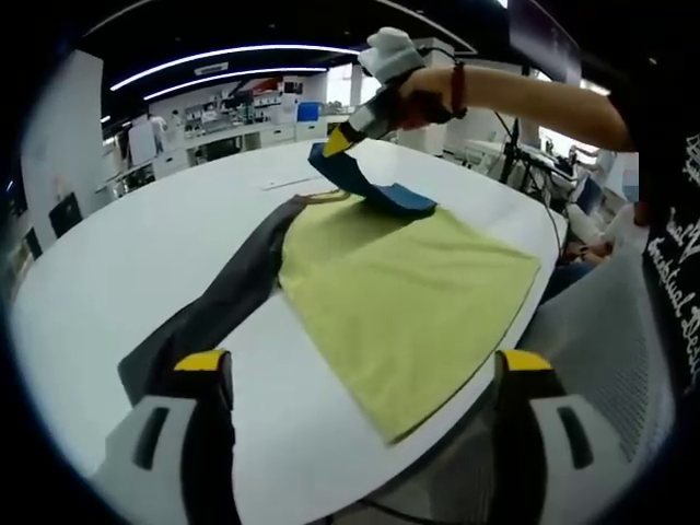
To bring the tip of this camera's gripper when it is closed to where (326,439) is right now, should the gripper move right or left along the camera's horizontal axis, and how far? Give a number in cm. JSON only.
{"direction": "left", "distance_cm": 2.5}

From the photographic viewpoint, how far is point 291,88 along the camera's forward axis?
416.6 cm

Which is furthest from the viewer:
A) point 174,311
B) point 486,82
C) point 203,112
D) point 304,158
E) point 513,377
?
point 203,112

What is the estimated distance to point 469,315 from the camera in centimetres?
24.4

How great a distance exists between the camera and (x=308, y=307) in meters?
0.246

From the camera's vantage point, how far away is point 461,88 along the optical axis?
19.1cm

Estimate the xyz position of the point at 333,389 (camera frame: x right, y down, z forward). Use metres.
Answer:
(-0.024, 0.115, 0.176)

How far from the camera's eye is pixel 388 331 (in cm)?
22.7

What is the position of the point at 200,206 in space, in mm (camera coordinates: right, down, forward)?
(-393, -126, 459)

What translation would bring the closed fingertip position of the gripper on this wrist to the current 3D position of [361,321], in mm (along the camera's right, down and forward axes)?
(3, 16, 112)

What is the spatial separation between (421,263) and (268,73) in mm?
7383

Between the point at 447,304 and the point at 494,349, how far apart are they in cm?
8.0

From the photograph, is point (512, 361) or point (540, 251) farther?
point (540, 251)

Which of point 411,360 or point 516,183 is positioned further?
point 516,183

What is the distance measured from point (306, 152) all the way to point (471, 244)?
2.512ft

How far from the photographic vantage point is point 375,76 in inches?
8.47

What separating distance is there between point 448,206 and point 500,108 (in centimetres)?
30.2

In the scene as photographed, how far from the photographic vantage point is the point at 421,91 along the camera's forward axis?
0.214 metres

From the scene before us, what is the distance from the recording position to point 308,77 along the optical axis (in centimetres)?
530.9

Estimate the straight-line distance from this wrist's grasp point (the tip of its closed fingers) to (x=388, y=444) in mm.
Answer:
101

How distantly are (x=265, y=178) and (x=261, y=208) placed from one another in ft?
0.669

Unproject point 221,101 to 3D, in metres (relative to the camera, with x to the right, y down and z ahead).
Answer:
(-3.626, -4.063, 4.153)

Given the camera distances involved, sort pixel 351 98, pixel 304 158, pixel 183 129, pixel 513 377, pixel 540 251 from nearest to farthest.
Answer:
1. pixel 513 377
2. pixel 540 251
3. pixel 304 158
4. pixel 183 129
5. pixel 351 98

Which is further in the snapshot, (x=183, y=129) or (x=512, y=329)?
(x=183, y=129)

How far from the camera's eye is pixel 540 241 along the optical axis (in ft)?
1.314

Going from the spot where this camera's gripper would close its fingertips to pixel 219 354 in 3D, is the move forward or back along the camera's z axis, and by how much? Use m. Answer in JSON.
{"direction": "back", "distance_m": 0.039}

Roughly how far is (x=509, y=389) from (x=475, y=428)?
0.131 m
